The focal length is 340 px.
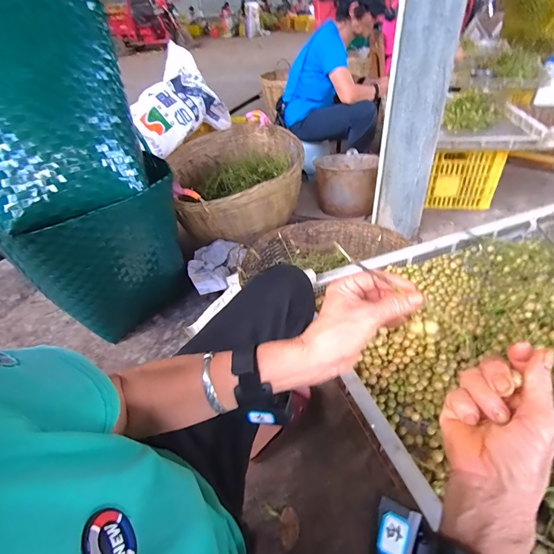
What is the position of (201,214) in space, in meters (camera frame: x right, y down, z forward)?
(-0.267, -0.224, 1.217)

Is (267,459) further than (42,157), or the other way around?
(267,459)

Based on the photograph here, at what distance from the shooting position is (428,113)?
111.4 cm

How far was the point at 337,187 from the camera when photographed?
1.52 m

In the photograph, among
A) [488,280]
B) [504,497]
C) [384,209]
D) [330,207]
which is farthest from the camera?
[330,207]

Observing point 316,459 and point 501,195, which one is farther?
point 501,195

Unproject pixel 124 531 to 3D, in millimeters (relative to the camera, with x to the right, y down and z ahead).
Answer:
(-84, 140, 188)

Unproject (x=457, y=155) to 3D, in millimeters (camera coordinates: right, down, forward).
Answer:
(804, -542, 1520)

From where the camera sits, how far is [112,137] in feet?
2.69

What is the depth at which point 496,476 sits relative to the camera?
24.6 cm

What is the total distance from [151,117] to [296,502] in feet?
5.13

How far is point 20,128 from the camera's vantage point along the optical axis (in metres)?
0.67

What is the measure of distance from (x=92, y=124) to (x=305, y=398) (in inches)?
32.50

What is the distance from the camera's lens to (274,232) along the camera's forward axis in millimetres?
1187

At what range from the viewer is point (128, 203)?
85.7 centimetres

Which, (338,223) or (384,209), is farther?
(384,209)

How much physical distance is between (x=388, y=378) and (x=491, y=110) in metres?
1.81

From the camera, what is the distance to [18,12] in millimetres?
614

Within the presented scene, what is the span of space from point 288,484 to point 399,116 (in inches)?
45.41

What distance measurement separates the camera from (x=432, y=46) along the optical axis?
3.305 feet

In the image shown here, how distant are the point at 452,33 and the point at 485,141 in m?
0.54

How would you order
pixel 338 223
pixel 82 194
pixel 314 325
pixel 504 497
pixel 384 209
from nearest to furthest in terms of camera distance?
pixel 504 497 < pixel 314 325 < pixel 82 194 < pixel 338 223 < pixel 384 209

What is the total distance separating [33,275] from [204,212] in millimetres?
544
